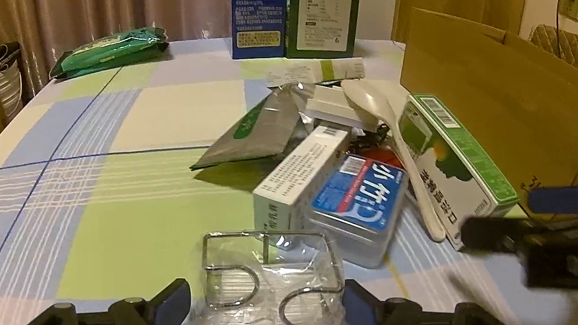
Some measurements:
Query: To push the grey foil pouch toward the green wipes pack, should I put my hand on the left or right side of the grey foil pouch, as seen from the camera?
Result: Right.
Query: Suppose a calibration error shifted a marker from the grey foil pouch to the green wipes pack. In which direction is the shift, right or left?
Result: Left.
